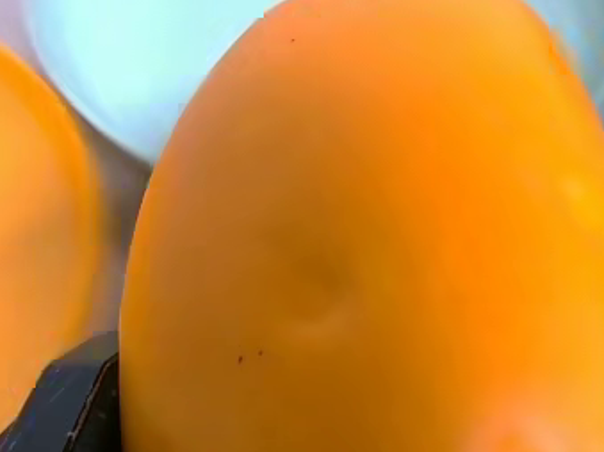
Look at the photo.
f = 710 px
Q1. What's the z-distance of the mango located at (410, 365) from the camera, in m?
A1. Somewhere near 0.058 m.

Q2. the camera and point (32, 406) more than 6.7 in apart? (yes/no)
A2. no

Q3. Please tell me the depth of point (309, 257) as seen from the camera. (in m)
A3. Point (309, 257) sits about 0.062 m away.

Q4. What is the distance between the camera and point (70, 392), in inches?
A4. It's roughly 2.8 in from the lens.

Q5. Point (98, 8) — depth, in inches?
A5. Roughly 9.9 in from the viewpoint.

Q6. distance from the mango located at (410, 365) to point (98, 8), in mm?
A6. Around 226 mm, point to point.

